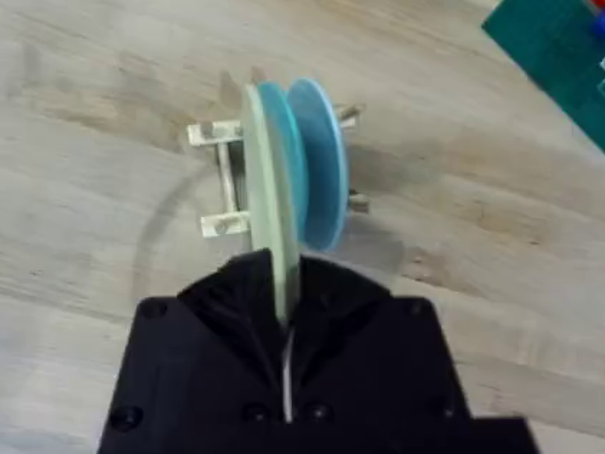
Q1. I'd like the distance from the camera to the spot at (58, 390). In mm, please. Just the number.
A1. 387

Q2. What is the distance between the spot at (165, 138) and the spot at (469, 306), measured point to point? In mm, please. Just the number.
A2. 281

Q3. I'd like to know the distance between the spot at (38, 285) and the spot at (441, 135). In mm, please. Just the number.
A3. 332

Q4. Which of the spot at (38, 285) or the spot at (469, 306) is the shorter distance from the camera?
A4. spot at (38, 285)

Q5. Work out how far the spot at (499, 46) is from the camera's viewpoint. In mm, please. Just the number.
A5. 434

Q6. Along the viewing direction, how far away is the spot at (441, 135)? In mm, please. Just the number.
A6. 430

